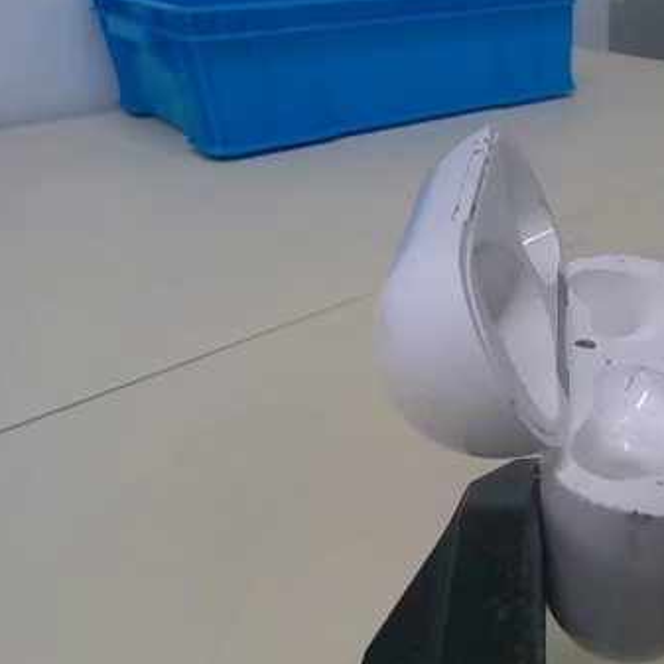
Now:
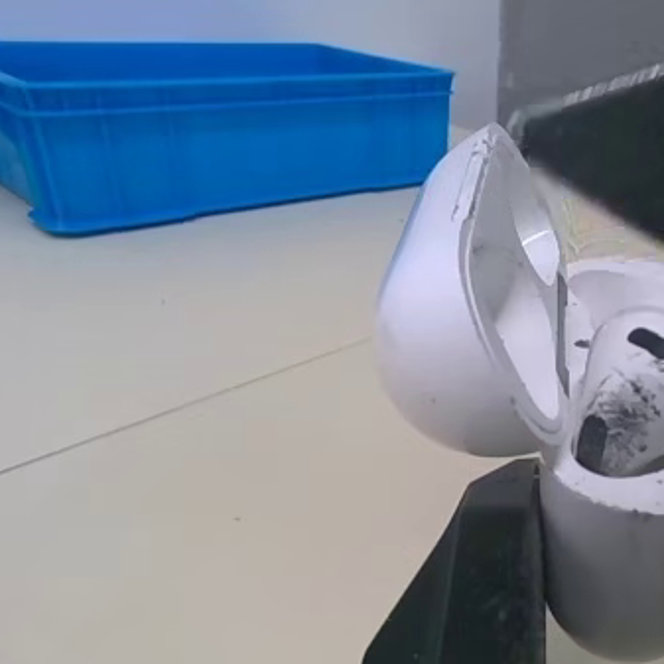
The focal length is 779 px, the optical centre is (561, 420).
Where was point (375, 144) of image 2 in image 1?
[502, 59]
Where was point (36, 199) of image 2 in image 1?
[194, 126]
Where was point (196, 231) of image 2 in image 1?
[339, 150]
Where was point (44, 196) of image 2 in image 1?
[202, 120]
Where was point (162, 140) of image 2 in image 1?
[306, 61]
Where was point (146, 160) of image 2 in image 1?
[292, 81]
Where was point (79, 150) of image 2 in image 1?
[233, 73]
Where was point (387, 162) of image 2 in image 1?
[514, 77]
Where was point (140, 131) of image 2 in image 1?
[287, 51]
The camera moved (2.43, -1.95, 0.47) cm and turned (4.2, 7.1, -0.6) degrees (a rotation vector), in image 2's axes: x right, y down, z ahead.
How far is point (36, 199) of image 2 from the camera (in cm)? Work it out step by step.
Match in image 1: (194, 126)
Lens distortion: too large to triangulate
Estimated depth ≈ 41.5 cm
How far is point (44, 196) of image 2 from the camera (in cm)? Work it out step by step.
Match in image 1: (202, 120)
Lens distortion: too large to triangulate
Estimated depth ≈ 41.0 cm
